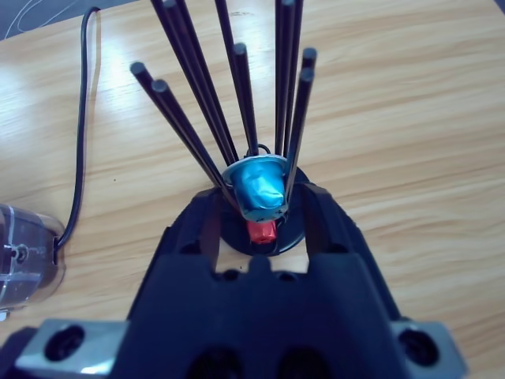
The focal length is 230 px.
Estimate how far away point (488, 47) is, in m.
0.293
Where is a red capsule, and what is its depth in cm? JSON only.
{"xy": [260, 230], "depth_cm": 20.4}
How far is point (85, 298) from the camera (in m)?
0.236
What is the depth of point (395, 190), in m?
0.250
